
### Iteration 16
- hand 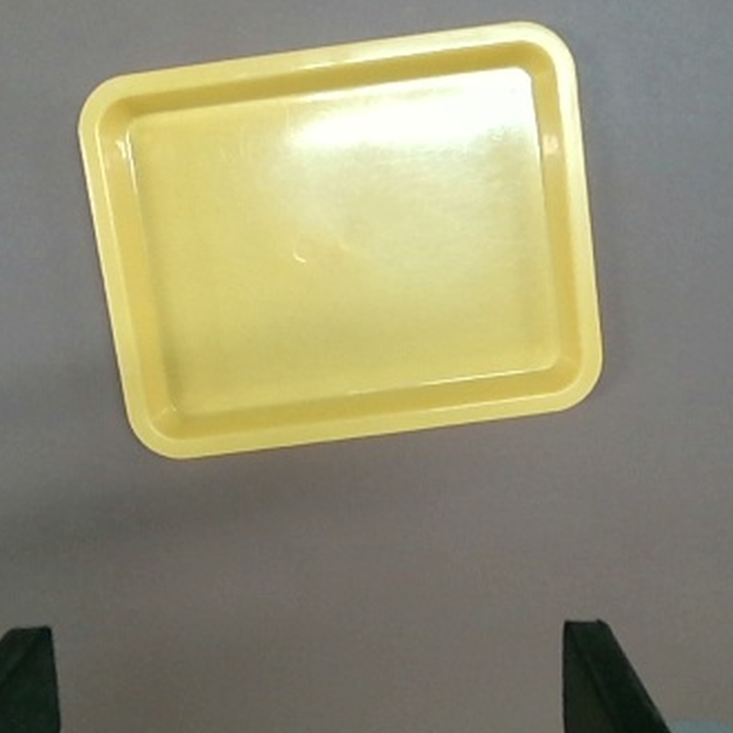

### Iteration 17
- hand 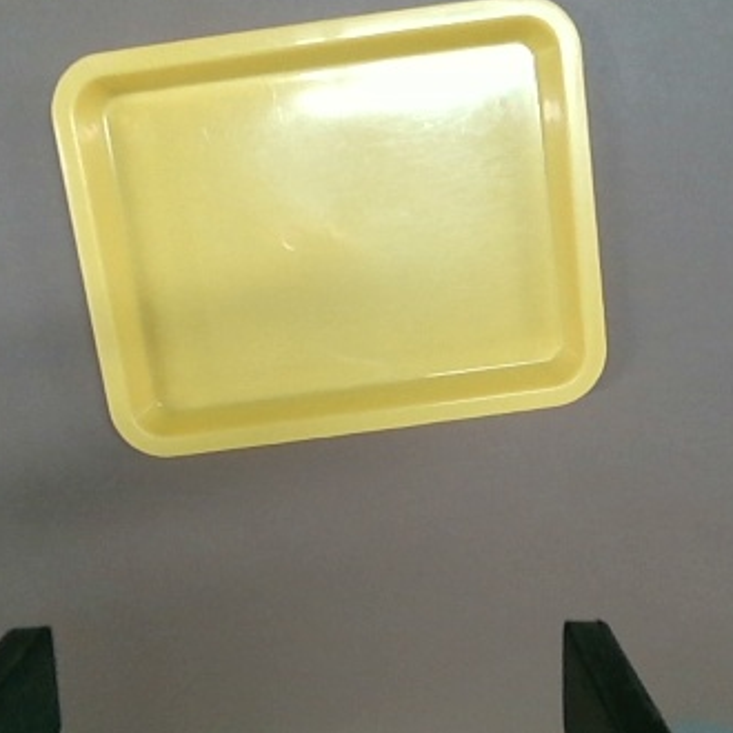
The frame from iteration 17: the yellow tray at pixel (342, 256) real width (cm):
33.4
